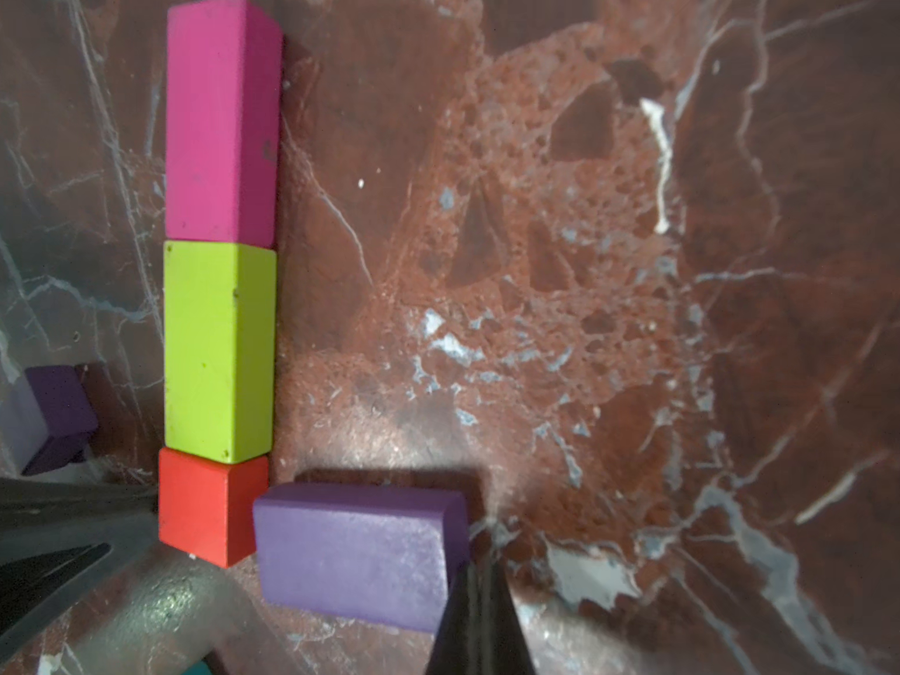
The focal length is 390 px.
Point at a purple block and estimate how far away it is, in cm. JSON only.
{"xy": [362, 552], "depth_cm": 9.8}
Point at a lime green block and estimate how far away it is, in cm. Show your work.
Location: (218, 278)
Opposite edges: (164, 352), (274, 352)
Size in pixels = 274 − 164 = 110 px
Physical size ≈ 3.3 cm
Depth = focal length × physical size / size in pixels = 390 × 3.3 / 110 = 11.7 cm
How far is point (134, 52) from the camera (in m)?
0.139
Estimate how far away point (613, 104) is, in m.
0.088
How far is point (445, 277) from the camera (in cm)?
10.4
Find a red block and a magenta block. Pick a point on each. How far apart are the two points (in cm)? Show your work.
Red block: at (210, 492), depth ≈ 11.8 cm
Magenta block: at (222, 37), depth ≈ 10.5 cm
Gap in the image plane ≈ 11.8 cm
Depth gap = 11.8 − 10.5 = 1.3 cm
Total distance = √(gap in the image plane² + depth gap²) = √(11.8² + 1.3²) = 11.9 cm
